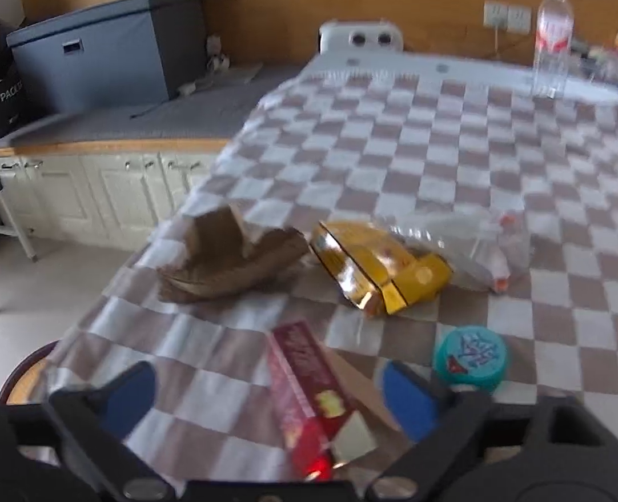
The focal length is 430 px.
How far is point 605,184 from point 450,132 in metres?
0.21

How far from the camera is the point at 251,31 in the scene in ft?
4.69

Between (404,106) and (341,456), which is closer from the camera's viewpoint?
(341,456)

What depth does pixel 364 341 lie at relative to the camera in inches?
11.30

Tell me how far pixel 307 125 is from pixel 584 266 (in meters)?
0.38

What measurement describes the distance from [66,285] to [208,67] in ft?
3.25

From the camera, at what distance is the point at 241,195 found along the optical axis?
43.4 cm

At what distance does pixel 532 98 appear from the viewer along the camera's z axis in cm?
57.9

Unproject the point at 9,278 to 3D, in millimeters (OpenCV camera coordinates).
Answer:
(-1257, 111, 1471)

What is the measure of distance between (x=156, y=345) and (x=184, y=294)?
0.148 ft

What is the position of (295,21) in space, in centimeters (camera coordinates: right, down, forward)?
(-3.6, -82.4, 137.6)

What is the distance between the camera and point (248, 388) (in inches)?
10.31

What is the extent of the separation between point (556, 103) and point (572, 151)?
0.442ft

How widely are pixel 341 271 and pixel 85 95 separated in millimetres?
1440

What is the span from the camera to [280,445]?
0.758ft

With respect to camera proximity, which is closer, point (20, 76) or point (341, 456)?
point (341, 456)

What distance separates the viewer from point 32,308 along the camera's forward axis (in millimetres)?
1340

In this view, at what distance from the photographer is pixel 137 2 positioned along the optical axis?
3.523 feet

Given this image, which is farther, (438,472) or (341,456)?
(341,456)

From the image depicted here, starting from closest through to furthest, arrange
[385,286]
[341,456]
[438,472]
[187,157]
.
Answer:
[438,472]
[341,456]
[385,286]
[187,157]

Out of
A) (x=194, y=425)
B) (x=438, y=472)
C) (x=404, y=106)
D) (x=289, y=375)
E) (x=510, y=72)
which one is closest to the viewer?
(x=438, y=472)

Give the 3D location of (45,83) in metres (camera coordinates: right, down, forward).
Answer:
(-1.003, -0.663, 1.329)

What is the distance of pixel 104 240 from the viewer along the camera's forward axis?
154.5cm
